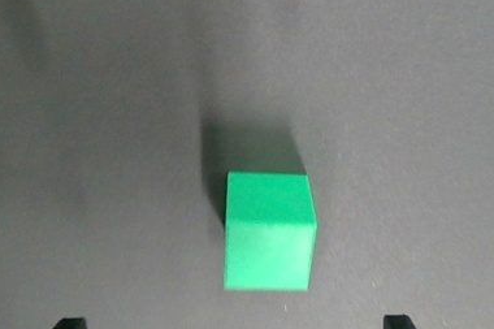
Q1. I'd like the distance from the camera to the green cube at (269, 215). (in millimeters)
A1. 192 mm

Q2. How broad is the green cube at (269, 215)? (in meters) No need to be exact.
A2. 0.03 m

